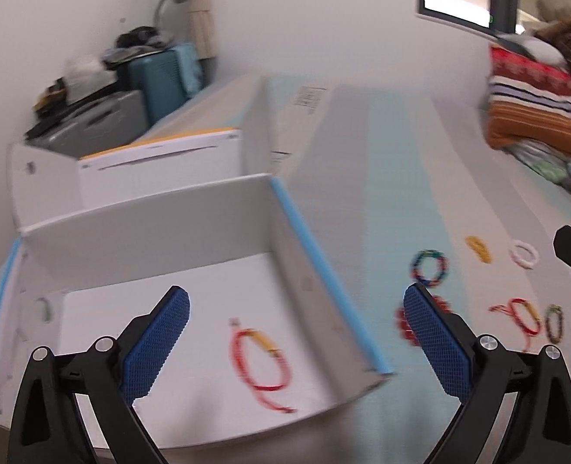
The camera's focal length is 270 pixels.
> Which object lies further away from the lens, the point at (320, 195) or the point at (362, 141)?
point at (362, 141)
> Hey, which is nearer the camera, the point at (265, 425) or the point at (401, 134)?
point at (265, 425)
> what's the real distance the point at (290, 344) to the point at (362, 141)
Give it in mm.
577
> Of the point at (217, 184) and the point at (269, 265), which sits deeper in the scene?
point at (269, 265)
> What distance separates the point at (290, 344) from the camera? Give it in mm.
262
